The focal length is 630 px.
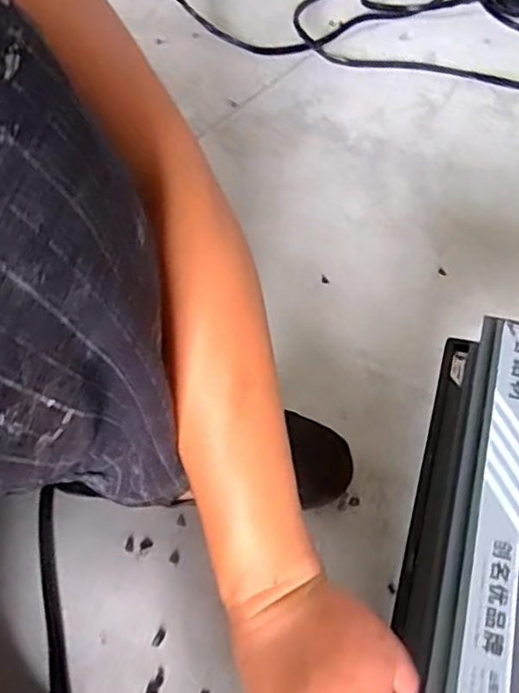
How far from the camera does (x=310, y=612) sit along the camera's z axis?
0.324 metres

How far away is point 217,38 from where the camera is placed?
0.972 metres

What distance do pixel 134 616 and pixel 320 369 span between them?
26.9 centimetres

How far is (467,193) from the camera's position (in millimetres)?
748

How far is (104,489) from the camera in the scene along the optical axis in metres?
0.433

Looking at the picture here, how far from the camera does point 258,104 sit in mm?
881

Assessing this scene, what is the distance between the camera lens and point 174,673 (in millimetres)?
468

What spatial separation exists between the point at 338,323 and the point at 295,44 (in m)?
0.517

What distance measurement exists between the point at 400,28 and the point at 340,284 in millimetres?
511

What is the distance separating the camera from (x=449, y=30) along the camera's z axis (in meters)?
0.929

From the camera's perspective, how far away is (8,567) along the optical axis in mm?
548

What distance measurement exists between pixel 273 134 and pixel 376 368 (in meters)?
0.393

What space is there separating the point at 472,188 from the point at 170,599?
571 millimetres

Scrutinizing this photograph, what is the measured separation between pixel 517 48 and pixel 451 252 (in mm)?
438

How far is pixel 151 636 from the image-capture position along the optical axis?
48.7 centimetres

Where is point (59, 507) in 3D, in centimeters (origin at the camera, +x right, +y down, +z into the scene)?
(-16.2, 13.7, 55.3)

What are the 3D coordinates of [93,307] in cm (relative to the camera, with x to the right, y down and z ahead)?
(-4.5, -1.1, 18.7)

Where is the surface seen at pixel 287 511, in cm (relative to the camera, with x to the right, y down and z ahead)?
(1.8, 9.0, 34.0)
